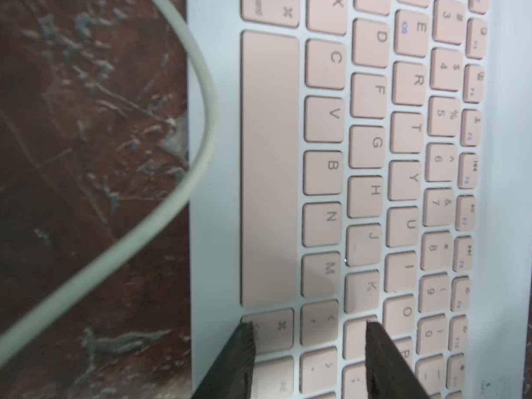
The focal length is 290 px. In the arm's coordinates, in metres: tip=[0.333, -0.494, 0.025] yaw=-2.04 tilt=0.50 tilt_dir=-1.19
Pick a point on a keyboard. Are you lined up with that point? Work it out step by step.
Keyboard: at (370, 24)
Spot straight below the gripper: (299, 319)
Offset right in the picture ≈ 0.027 m
Offset up in the picture ≈ 0.098 m
Picture right, in the arm's axes = (cos(yaw), sin(yaw)) = (cos(-2.04), sin(-2.04)) = (-0.452, -0.892)
Picture up, in the arm's axes = (-sin(yaw), cos(yaw)) = (0.892, -0.452)
Move = offset right * picture right + offset up * picture up = 0.027 * (-0.452, -0.892) + 0.098 * (0.892, -0.452) = (0.075, -0.068) m
Target = tip + move = (0.333, -0.494) + (0.075, -0.068) = (0.408, -0.562) m
Length of the move = sqrt(0.075^2 + (-0.068)^2) = 0.101 m
Lined up (within 0.02 m)? 0.101 >= 0.02, so no
